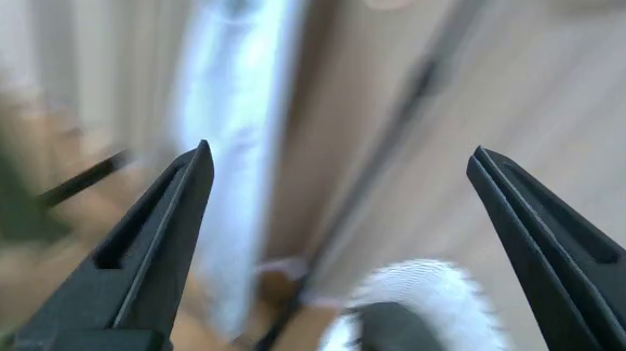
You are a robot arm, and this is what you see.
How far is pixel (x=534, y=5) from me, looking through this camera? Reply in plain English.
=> 526 millimetres or so.
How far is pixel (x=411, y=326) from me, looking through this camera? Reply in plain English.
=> 774 millimetres or so.
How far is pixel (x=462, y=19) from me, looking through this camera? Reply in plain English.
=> 567 millimetres or so.
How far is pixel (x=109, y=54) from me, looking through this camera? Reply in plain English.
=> 837 millimetres or so.
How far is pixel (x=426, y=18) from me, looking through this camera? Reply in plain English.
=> 587 millimetres or so.
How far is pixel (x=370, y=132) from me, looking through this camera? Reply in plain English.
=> 740 millimetres or so.
